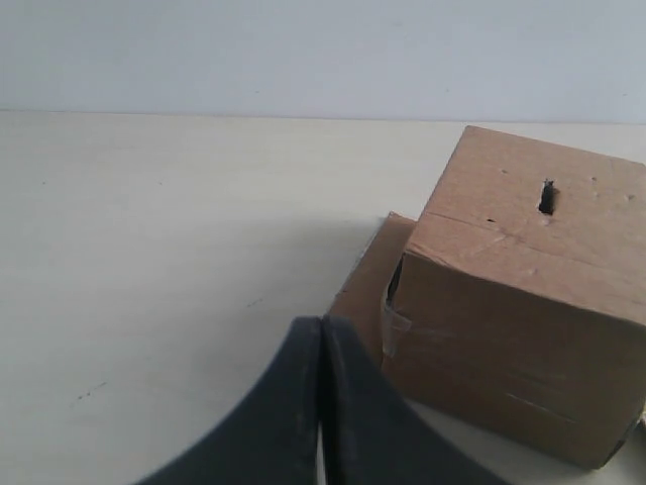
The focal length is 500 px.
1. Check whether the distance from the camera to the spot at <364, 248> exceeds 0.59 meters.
no
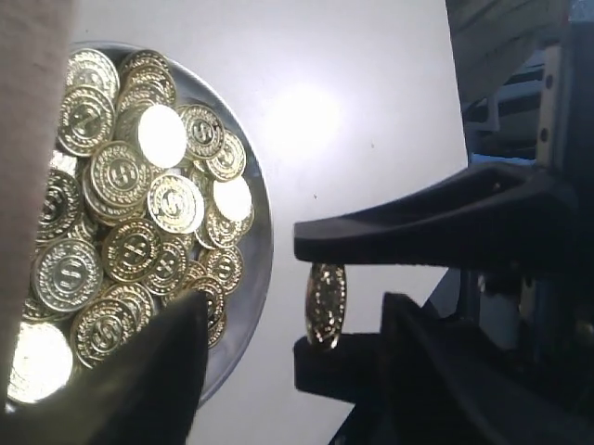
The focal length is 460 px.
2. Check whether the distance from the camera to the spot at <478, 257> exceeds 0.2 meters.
no
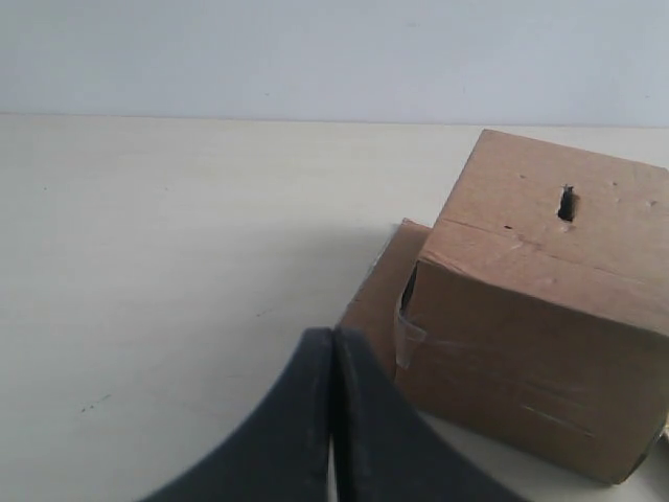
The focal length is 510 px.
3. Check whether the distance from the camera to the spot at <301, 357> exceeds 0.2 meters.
no
